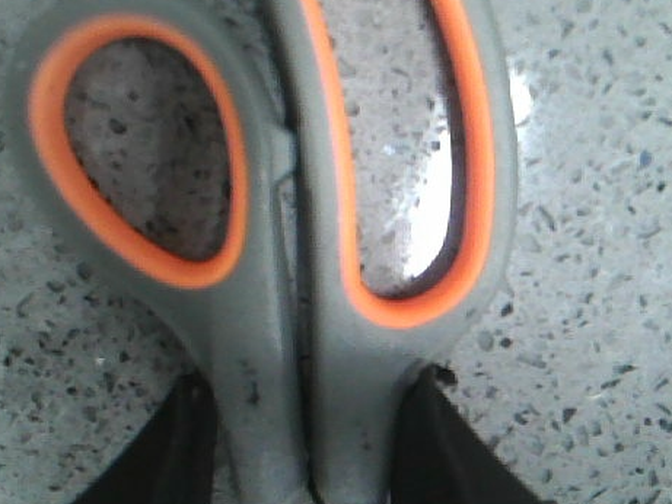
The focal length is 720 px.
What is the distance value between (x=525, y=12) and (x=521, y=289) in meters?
0.045

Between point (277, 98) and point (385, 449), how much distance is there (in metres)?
0.057

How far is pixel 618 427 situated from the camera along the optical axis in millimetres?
126

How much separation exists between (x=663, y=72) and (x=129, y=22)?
8.4 centimetres

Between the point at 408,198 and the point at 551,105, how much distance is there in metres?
0.027

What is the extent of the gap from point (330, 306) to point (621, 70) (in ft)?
0.197

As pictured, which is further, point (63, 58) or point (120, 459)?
point (63, 58)

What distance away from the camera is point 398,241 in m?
0.119

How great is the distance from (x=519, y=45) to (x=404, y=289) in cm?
4.3

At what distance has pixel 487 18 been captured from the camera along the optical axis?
0.359 ft

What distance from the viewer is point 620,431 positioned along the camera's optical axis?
126 millimetres

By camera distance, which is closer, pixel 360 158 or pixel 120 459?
pixel 120 459

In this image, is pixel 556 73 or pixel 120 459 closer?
pixel 120 459

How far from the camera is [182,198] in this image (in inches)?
4.55

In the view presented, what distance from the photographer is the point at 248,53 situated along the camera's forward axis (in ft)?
0.363

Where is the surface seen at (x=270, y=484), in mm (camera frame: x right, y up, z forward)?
(-10, -36, 113)

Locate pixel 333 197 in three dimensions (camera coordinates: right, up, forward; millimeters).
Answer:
(0, 8, 107)

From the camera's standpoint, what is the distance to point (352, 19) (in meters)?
0.113

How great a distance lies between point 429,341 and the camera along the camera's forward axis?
0.112 meters

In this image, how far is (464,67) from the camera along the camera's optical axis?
11.0cm

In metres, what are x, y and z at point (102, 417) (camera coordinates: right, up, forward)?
(-0.039, -0.028, 0.121)
